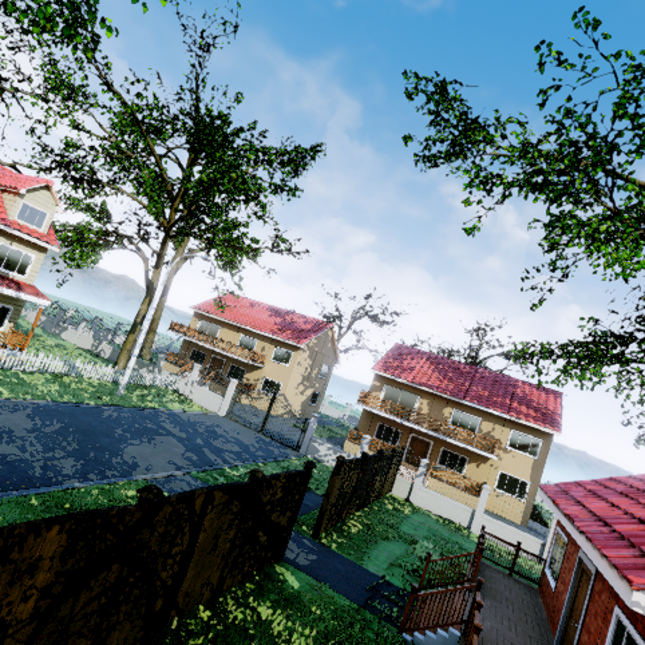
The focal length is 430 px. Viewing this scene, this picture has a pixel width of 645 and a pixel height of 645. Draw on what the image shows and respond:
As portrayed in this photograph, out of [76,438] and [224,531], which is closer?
[224,531]

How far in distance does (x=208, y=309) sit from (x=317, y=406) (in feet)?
51.6

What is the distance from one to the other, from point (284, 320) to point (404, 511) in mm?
24864

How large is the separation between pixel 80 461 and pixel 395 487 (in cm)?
1685

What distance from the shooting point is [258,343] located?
40.6m

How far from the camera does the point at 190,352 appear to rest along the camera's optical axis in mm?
42971

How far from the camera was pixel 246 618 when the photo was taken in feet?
26.7

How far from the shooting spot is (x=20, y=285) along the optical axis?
20801 mm

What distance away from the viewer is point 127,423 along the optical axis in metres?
18.4

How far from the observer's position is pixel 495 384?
3563cm

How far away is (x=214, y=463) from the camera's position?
58.0 feet

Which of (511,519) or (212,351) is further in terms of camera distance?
(212,351)

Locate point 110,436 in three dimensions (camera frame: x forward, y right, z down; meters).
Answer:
(15.81, -8.15, 4.38)

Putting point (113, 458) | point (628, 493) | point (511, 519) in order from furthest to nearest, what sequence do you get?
1. point (511, 519)
2. point (113, 458)
3. point (628, 493)

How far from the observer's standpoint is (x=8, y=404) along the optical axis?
14960mm

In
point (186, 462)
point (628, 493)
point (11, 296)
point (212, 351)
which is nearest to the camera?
point (628, 493)

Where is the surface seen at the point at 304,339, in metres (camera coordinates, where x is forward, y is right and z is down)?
(39.31, -1.79, 1.53)

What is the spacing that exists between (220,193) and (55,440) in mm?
13909

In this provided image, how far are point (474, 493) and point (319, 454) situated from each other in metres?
11.8

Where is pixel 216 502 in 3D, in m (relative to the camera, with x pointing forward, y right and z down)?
(7.42, -1.88, 3.15)

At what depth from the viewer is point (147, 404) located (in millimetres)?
23729

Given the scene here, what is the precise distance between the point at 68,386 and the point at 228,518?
16165 mm
